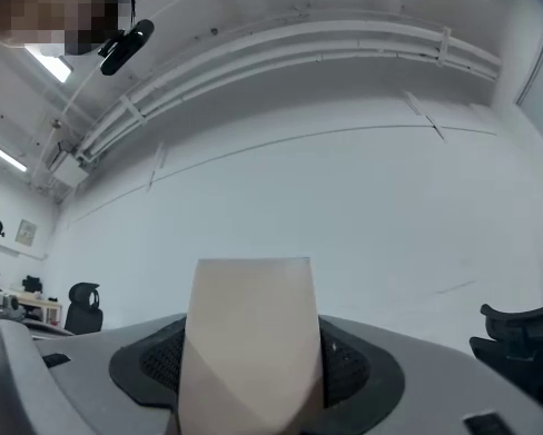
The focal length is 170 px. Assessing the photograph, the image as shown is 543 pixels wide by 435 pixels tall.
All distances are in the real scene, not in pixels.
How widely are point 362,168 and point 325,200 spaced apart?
0.301 meters

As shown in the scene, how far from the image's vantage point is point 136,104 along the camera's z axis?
3.746 feet

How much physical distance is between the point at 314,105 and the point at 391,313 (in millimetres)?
1491

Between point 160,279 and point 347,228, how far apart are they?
115.0 centimetres

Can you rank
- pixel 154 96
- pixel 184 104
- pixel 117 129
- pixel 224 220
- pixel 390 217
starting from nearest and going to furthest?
pixel 390 217 < pixel 224 220 < pixel 154 96 < pixel 117 129 < pixel 184 104

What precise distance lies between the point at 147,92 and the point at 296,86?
1.374 meters

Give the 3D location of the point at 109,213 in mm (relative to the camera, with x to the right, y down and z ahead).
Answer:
(-1827, -93, 1404)

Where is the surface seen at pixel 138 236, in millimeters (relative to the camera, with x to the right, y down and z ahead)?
(-1085, 139, 1117)

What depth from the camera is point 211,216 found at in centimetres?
100.2

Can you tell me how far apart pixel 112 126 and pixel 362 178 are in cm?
238.5

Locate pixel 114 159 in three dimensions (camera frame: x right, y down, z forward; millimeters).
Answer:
(-2482, -1011, 1967)

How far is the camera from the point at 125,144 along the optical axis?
2017mm

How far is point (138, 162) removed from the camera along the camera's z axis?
64.40 inches

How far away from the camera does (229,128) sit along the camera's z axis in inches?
54.72

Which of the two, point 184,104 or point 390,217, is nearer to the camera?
point 390,217

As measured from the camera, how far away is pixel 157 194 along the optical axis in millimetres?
1250

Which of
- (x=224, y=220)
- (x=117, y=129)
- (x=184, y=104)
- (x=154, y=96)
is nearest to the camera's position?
(x=224, y=220)

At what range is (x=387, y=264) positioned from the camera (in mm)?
676

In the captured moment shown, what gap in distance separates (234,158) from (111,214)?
5.094ft

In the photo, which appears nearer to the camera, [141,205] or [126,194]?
[141,205]

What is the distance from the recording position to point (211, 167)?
118.2 centimetres

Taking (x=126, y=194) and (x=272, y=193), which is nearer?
(x=272, y=193)

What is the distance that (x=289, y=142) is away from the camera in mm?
1096
